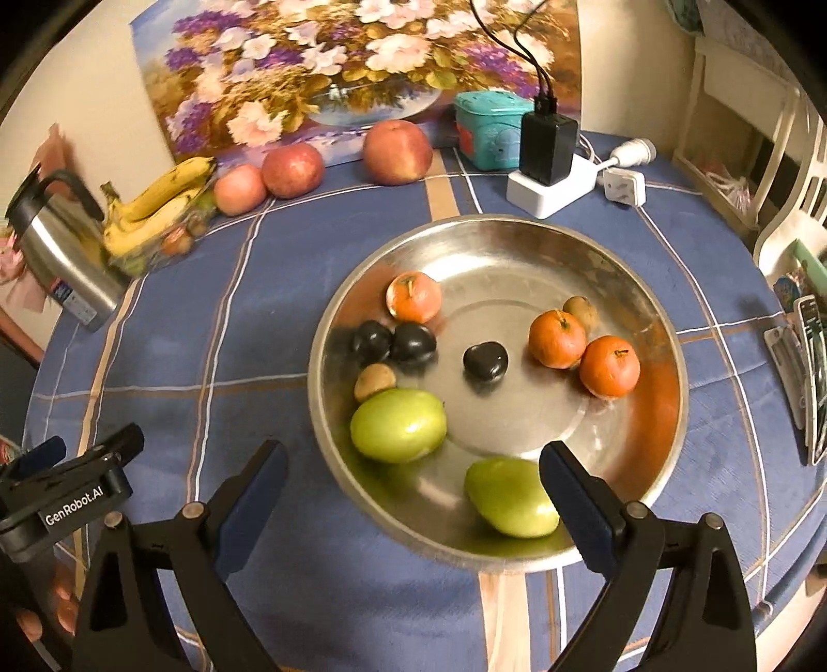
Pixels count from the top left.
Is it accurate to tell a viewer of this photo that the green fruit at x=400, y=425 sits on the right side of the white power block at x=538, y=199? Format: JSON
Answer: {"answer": "no"}
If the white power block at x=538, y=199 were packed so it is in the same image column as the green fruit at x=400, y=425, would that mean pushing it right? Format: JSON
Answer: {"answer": "no"}
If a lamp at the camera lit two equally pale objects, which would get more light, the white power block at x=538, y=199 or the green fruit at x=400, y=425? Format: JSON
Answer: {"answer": "the green fruit"}
